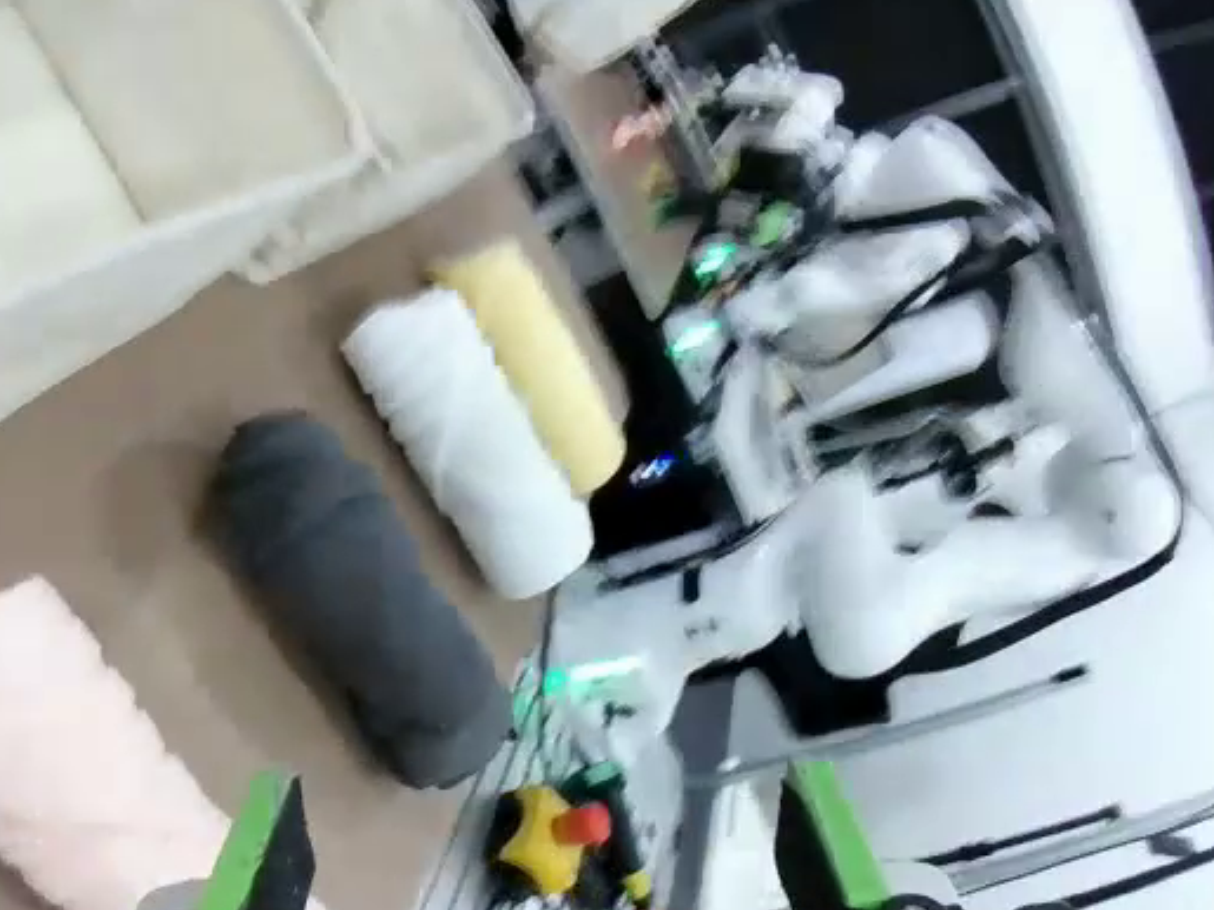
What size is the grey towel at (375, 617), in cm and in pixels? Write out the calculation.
Real size ≈ 20.2 cm
Opposite edges: (236, 432), (484, 762)
Size in the image = sqrt((484 - 236)^2 + (762 - 432)^2) = 413 px
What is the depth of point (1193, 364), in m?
3.40
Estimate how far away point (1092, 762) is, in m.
2.38
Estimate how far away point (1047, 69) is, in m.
2.98
